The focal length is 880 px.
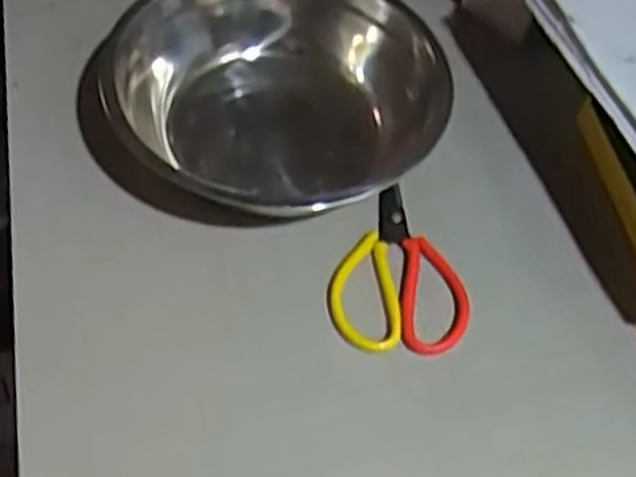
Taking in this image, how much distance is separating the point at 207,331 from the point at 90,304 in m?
0.094

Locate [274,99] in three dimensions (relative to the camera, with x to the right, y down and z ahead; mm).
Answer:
(-36, -115, 713)

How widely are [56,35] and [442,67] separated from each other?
1.037 ft

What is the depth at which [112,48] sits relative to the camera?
0.692m

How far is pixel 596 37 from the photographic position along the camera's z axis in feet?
2.081

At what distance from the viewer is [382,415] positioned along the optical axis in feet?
1.871

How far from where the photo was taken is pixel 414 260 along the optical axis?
62.5 centimetres

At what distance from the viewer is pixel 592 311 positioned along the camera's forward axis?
62.5cm

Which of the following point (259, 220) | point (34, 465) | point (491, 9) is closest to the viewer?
point (34, 465)

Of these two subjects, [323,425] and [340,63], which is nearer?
[323,425]

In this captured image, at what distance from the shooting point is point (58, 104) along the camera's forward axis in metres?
0.696

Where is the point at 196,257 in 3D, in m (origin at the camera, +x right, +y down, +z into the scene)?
(-0.086, 0.013, 0.622)

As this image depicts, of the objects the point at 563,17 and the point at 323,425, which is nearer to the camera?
the point at 323,425

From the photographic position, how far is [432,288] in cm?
61.2

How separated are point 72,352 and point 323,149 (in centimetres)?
24.1

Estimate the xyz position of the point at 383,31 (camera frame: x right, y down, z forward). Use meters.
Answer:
(0.050, -0.159, 0.663)

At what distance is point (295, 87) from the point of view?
2.344 feet

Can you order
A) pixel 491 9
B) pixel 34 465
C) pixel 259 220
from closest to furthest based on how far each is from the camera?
pixel 34 465
pixel 259 220
pixel 491 9

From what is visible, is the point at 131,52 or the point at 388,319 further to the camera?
the point at 131,52

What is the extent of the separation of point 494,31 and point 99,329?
446mm

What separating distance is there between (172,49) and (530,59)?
1.074ft

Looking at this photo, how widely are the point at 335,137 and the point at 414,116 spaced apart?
0.250 ft

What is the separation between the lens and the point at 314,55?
2.343 ft
